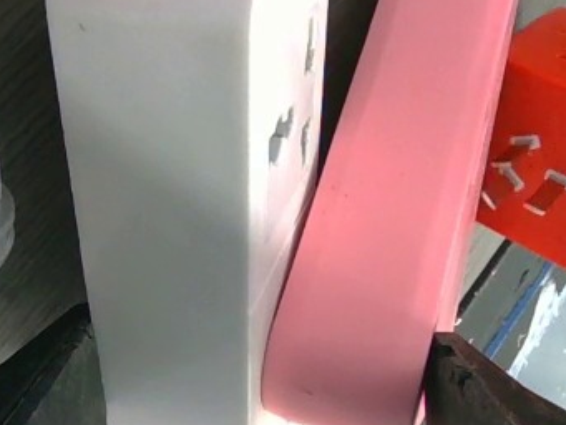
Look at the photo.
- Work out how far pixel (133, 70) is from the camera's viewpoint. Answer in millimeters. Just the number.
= 105
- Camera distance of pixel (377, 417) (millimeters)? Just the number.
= 133
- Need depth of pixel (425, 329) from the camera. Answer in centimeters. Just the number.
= 13.3
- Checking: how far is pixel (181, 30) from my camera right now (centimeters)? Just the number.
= 10.1
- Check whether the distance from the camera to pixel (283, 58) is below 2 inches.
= no
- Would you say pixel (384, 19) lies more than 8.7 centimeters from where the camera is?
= yes
